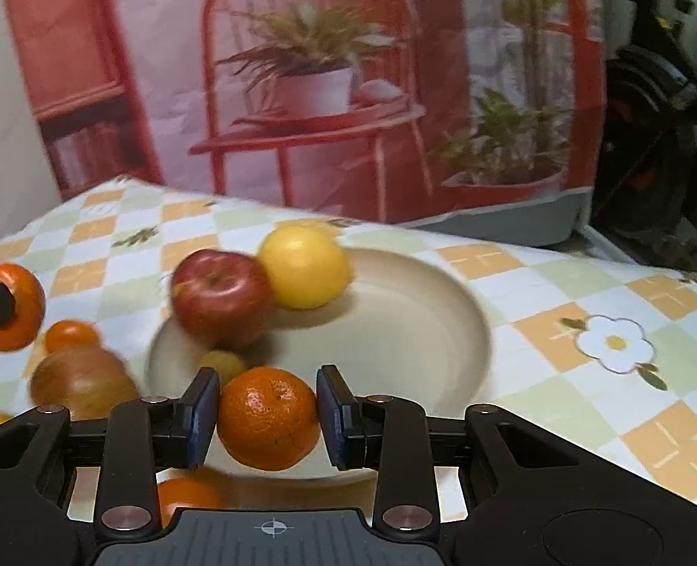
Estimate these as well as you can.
Which of the spot at (582, 424) and the spot at (221, 258) is at the front, depth-wise? the spot at (582, 424)
Please compute the straight-line distance between the spot at (25, 17) and the spot at (537, 444). Measure in centimetres. about 93.1cm
What's the distance from my viewpoint to the spot at (25, 17) in centimetres? about 60.2cm
What's the distance to the spot at (537, 444) from the camera position in centimetres? about 8.3cm
Between the spot at (322, 264) and the spot at (226, 239), how much farther out is the latter in centimetres? about 13.4cm
Length of the straight line joining the spot at (322, 264) and the spot at (226, 239) in centimetres? about 16.8cm
More than 100cm between the camera and the spot at (311, 9)? (yes/no) no
Find the distance between the spot at (582, 424) and the spot at (311, 9). Measure in centimetres. about 80.1cm
